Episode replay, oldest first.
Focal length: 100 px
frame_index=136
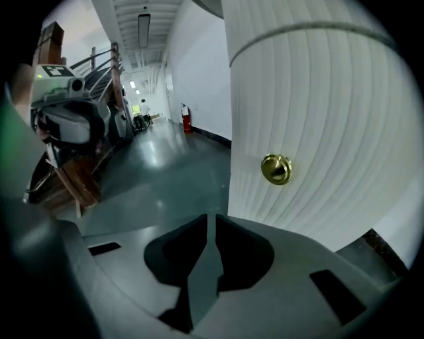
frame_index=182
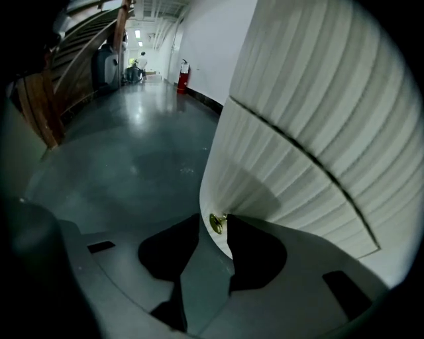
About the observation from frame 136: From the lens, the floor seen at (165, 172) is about 73.4 centimetres away.
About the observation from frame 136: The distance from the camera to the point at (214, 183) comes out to 59.0 centimetres.
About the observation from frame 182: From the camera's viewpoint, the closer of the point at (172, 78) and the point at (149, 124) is the point at (149, 124).
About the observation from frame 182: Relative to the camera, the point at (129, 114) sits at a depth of 55.2 centimetres.
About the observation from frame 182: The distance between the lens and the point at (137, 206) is 21.8 centimetres.
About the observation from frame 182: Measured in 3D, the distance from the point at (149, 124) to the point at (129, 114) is 27.6 centimetres.
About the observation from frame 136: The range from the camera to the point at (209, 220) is 39.7 centimetres.
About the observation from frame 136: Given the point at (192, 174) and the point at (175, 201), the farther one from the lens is the point at (192, 174).
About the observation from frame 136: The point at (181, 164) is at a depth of 80.5 centimetres.
